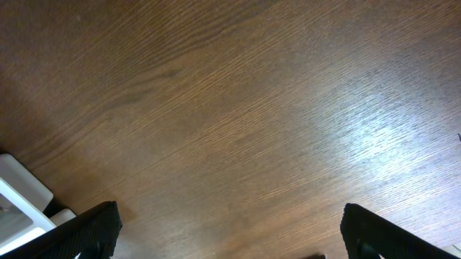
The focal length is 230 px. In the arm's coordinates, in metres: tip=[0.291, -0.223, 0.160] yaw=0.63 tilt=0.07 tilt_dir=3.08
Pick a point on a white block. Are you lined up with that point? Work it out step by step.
White block: at (21, 191)
Where the gripper would land: (237, 102)
Error right in the image ≈ -0.260 m
Error up in the image ≈ -0.109 m
Image right, in the arm's axes = (cos(yaw), sin(yaw)) = (cos(0.63), sin(0.63)) = (0.808, 0.589)
Image up, in the arm's axes = (-sin(yaw), cos(yaw)) = (-0.589, 0.808)
Move = error right × image right + error up × image up = -0.260 × (0.808, 0.589) + (-0.109) × (-0.589, 0.808) = (-0.146, -0.241) m
New position = tip + move = (0.291, -0.223) + (-0.146, -0.241) = (0.145, -0.464) m
Length of the move = √((-0.146)² + (-0.241)²) = 0.282 m
Lined up (within 0.02 m)? 0.282 ≥ 0.02, so no
